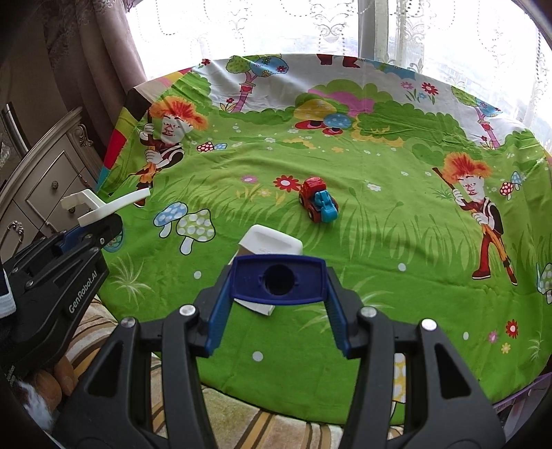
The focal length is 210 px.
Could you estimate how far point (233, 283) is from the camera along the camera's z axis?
0.102m

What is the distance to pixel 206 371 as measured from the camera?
0.153 meters

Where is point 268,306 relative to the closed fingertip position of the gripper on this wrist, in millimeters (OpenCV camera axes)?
(-12, 50, 59)

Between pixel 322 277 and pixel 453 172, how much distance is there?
366 millimetres

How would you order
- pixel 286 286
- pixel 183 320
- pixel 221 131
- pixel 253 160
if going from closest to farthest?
1. pixel 183 320
2. pixel 286 286
3. pixel 253 160
4. pixel 221 131

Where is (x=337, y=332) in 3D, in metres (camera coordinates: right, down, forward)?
(0.024, 0.047, 0.074)

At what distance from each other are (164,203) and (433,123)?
1.746ft

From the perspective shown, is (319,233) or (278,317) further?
(319,233)

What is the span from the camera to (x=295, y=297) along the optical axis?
0.099 meters

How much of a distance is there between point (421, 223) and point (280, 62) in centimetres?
47.4

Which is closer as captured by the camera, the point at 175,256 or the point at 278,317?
the point at 278,317

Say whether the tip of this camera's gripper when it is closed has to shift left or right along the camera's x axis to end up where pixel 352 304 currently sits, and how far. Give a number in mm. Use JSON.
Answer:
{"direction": "right", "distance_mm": 29}

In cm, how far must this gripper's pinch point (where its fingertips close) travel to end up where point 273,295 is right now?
3.0

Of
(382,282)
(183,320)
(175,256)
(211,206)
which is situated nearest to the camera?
(183,320)

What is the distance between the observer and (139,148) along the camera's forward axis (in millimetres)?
333

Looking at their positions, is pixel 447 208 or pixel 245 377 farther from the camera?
pixel 447 208

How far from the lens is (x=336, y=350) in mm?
161

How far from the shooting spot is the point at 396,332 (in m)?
0.063

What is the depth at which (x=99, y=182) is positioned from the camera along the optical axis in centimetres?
28.3

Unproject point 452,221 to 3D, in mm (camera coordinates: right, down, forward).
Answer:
(248, 10, 230)

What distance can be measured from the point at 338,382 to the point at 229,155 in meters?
0.366

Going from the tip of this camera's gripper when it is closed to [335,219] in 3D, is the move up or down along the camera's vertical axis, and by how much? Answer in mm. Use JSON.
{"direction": "up", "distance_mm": 32}

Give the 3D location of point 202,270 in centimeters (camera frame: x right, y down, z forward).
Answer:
(-8.7, 6.3, 22.5)

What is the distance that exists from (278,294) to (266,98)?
45.2 cm

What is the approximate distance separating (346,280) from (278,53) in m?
0.559

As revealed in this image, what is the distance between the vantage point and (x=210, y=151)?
0.379 m

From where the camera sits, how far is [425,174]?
0.962 ft
